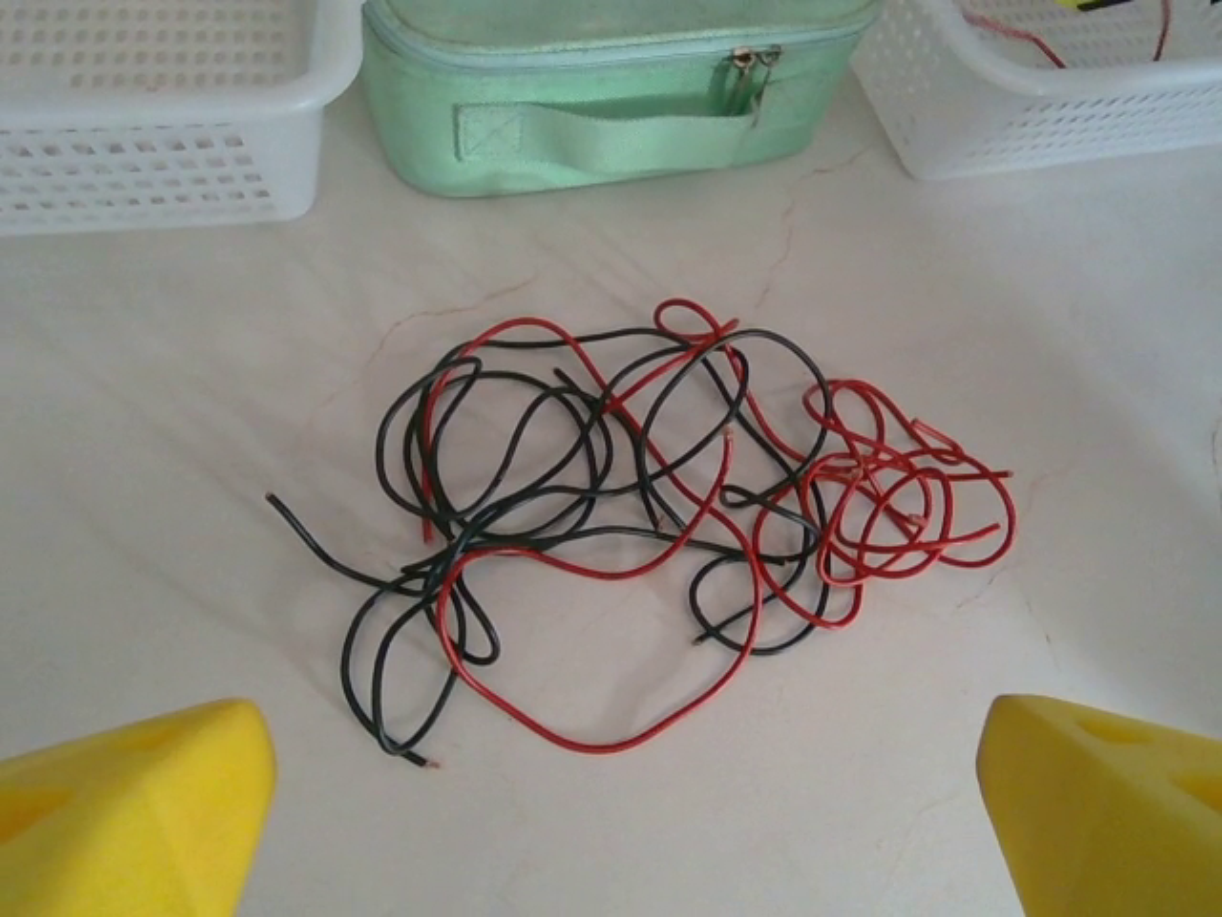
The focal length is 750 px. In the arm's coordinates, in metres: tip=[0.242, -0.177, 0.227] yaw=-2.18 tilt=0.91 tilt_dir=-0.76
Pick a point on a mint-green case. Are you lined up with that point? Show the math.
Mint-green case: at (499, 96)
Spot straight below the gripper: (526, 789)
Error right in the image ≈ -0.027 m
Error up in the image ≈ 0.278 m
Image right, in the arm's axes = (cos(yaw), sin(yaw)) = (cos(-2.18), sin(-2.18)) = (-0.572, -0.820)
Image up, in the arm's axes = (-sin(yaw), cos(yaw)) = (0.820, -0.572)
Move = error right × image right + error up × image up = -0.027 × (-0.572, -0.820) + 0.278 × (0.820, -0.572) = (0.243, -0.137) m
Target = tip + move = (0.242, -0.177) + (0.243, -0.137) = (0.485, -0.314) m
Distance to move = √(0.243² + (-0.137)²) = 0.279 m
Lined up (within 0.02 m)? 0.279 ≥ 0.02, so no
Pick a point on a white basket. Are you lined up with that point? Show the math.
White basket: at (969, 100)
Spot straight below the gripper: (526, 789)
Error right in the image ≈ 0.202 m
Error up in the image ≈ 0.308 m
Image right, in the arm's axes = (cos(yaw), sin(yaw)) = (cos(-2.18), sin(-2.18)) = (-0.572, -0.820)
Image up, in the arm's axes = (-sin(yaw), cos(yaw)) = (0.820, -0.572)
Move = error right × image right + error up × image up = 0.202 × (-0.572, -0.820) + 0.308 × (0.820, -0.572) = (0.137, -0.342) m
Target = tip + move = (0.242, -0.177) + (0.137, -0.342) = (0.379, -0.519) m
Distance to move = √(0.137² + (-0.342)²) = 0.368 m
Lined up (within 0.02 m)? 0.368 ≥ 0.02, so no
